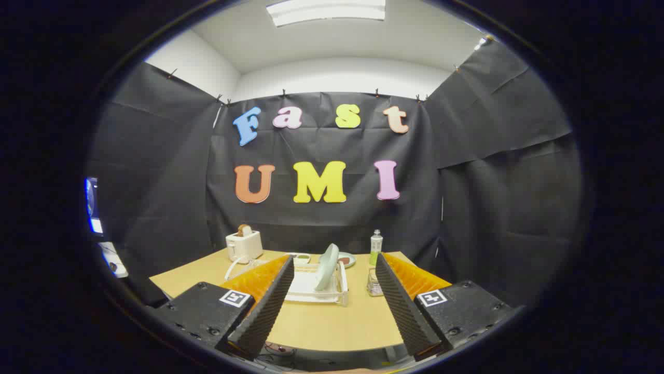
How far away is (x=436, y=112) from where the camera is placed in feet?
3.313

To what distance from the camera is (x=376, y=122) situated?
3.812ft

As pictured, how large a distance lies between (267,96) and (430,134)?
143.4 centimetres

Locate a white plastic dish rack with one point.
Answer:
[316, 289]

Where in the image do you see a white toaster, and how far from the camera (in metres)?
[244,245], 0.678 metres

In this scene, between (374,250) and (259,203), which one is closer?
(374,250)

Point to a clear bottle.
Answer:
(375, 243)

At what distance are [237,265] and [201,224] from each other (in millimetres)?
624

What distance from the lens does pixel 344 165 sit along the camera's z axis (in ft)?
3.658

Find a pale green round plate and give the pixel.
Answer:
[327,267]

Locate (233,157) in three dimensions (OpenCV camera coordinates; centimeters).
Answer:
(-78.0, -29.7, 106.8)

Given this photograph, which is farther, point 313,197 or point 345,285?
point 313,197

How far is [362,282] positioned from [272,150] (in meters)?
1.073

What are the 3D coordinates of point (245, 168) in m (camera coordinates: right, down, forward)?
(-0.655, -0.192, 1.065)

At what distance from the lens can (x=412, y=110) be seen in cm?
118.2

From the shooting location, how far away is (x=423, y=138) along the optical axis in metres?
1.143

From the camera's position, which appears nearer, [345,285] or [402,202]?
[345,285]

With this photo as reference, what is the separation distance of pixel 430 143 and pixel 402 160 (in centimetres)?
34.1

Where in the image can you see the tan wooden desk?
(332, 322)

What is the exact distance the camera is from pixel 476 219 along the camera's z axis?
669 mm

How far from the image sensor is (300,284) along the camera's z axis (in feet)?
1.735

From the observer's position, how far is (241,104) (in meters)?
1.119
